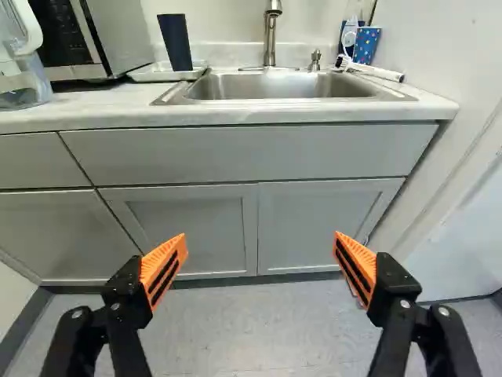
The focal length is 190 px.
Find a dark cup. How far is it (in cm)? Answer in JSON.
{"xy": [173, 23], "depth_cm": 57.0}
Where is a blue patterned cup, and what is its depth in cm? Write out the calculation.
Pixel: (369, 34)
Edges: (356, 42), (376, 46)
Apparent span = sqrt((376 - 356)**2 + (46 - 42)**2) = 20 px
True span ~ 7.7 cm
Depth = focal length * true span / apparent span = 190 * 7.7 / 20 = 73.2 cm
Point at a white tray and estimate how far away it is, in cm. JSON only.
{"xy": [155, 72], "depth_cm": 58.5}
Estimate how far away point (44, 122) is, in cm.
39.4
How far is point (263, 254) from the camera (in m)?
0.82
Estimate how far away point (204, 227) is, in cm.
67.2
